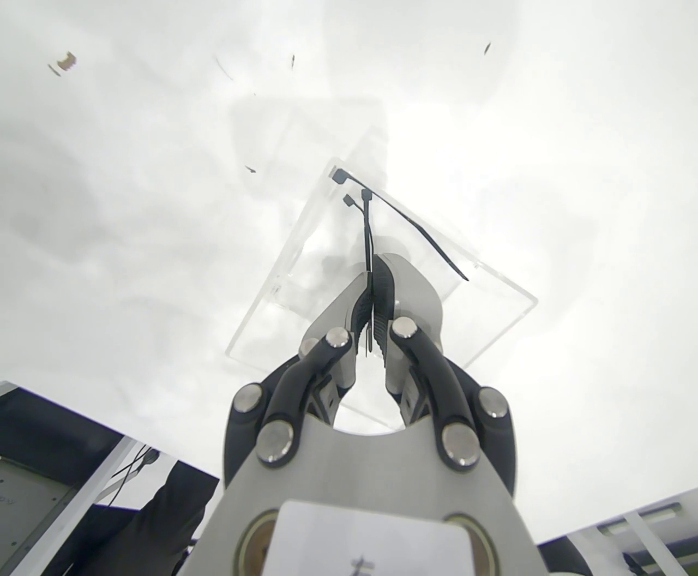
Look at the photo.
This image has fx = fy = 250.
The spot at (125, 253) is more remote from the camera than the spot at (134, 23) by 3.9 cm.
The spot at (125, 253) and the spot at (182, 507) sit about 88.5 cm from each other.
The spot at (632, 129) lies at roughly 10.9 cm from the camera.
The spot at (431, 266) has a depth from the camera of 13.6 cm.
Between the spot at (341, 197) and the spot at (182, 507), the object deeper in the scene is the spot at (182, 507).
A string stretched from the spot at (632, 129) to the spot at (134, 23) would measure 21.2 cm.
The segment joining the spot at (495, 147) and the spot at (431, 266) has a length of 6.4 cm.
